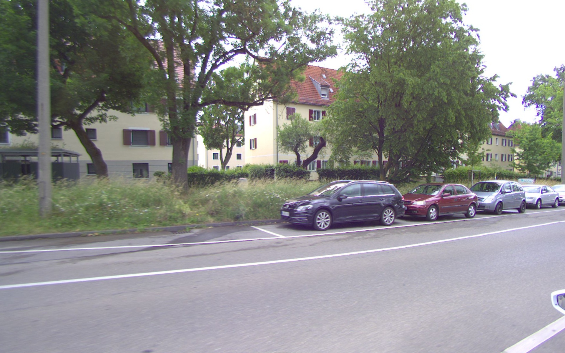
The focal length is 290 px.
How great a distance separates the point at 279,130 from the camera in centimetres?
2607

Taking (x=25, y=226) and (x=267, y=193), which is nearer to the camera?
(x=25, y=226)

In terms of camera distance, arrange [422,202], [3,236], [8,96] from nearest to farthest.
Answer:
[3,236], [422,202], [8,96]

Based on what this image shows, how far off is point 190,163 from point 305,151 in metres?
14.3

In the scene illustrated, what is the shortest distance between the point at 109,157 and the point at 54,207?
1865 centimetres

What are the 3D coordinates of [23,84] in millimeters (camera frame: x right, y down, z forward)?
(-11521, -3991, 12806)

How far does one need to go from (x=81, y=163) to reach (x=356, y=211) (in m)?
24.2

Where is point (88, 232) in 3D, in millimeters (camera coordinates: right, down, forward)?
(-5045, 1324, 7447)

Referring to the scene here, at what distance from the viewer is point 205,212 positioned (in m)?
9.59

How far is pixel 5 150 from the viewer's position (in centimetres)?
1672

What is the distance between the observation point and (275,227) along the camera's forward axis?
8765mm

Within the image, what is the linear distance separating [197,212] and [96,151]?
1235 cm

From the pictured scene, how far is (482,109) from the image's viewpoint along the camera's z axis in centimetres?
1923

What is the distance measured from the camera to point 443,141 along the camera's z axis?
62.8 feet

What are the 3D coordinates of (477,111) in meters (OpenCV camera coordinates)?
(10.99, -3.68, 16.52)

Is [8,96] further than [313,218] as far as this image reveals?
Yes

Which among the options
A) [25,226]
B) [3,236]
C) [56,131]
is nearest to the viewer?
[3,236]

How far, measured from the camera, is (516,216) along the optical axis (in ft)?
40.2

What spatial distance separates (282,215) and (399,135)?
1177cm

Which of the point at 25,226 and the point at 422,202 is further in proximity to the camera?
the point at 422,202

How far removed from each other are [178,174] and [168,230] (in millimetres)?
7028

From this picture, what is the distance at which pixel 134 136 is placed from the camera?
25418mm

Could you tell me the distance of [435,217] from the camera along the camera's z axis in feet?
37.3
